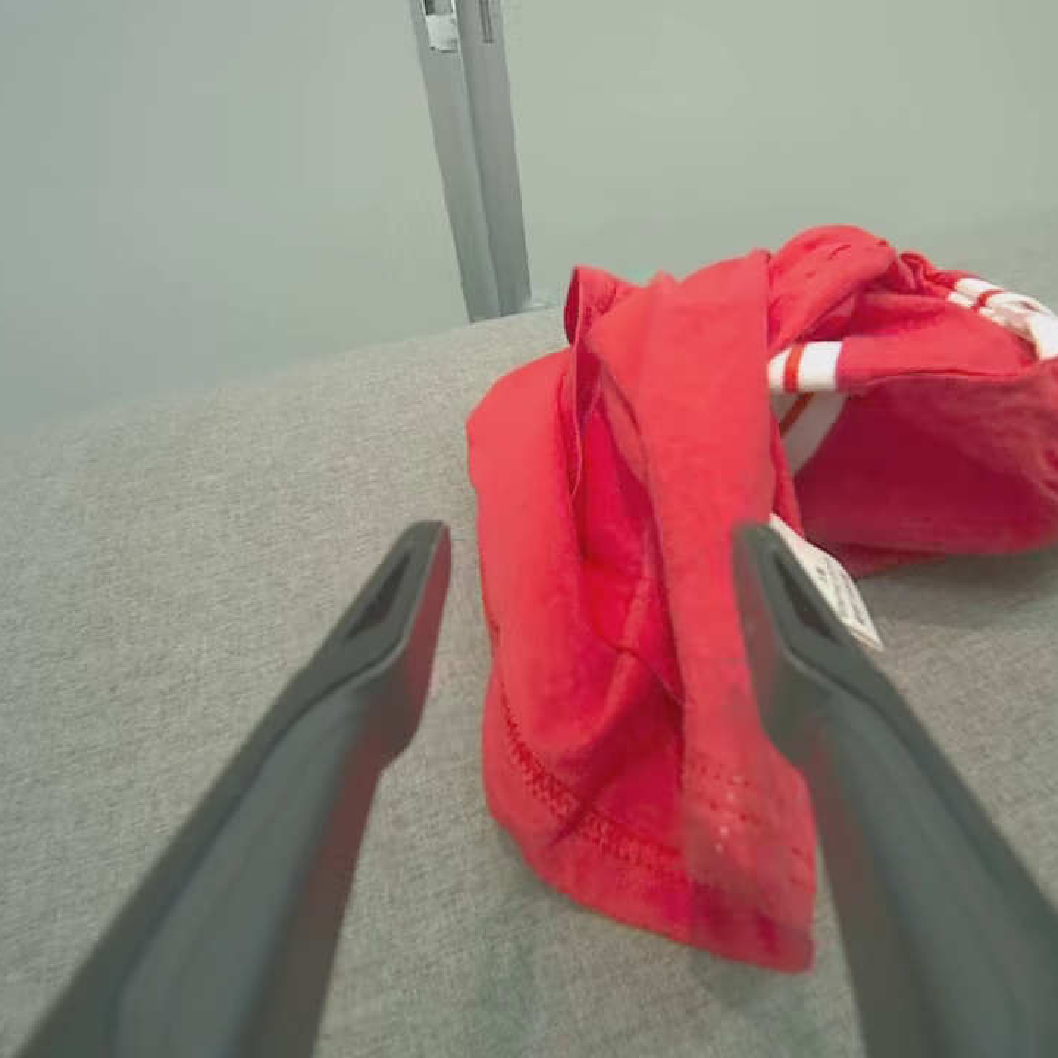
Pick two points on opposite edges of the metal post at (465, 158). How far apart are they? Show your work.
Real size ~ 6.9 cm
Endpoints: (439, 161), (515, 153)
Size in pixels = sqrt((515 - 439)**2 + (161 - 153)**2) = 76 px
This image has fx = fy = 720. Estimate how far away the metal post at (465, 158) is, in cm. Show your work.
Depth = focal length * real size / size in pixels = 720 * 6.9 / 76 = 65.4 cm
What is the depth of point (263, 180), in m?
0.581
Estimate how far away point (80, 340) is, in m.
0.600
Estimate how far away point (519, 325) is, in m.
0.389
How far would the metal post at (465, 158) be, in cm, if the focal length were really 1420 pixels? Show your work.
Depth = focal length * real size / size in pixels = 1420 * 6.9 / 76 = 128.9 cm
